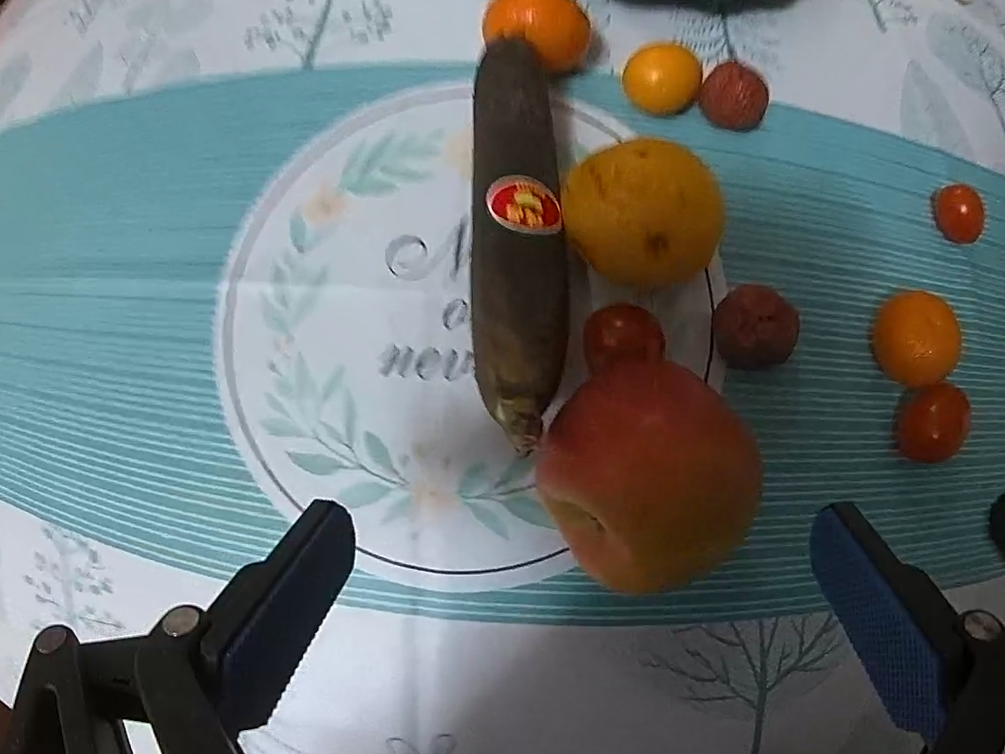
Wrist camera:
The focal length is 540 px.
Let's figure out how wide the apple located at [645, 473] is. It's about 6.3 centimeters across.
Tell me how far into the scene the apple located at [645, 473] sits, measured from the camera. Maybe 13.9 centimeters.
